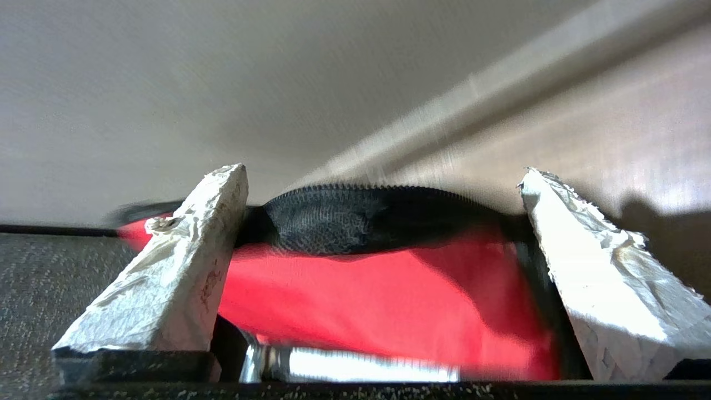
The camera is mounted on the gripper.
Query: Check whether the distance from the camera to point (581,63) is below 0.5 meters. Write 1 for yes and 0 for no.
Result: 1
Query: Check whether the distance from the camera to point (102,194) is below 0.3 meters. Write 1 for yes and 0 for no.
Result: 0
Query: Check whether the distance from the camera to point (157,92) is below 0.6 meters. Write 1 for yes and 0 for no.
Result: 1
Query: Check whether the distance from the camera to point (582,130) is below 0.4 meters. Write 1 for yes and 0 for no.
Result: 1
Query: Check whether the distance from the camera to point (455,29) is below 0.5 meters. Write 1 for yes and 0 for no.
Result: 1
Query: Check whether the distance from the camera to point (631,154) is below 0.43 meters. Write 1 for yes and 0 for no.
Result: 1
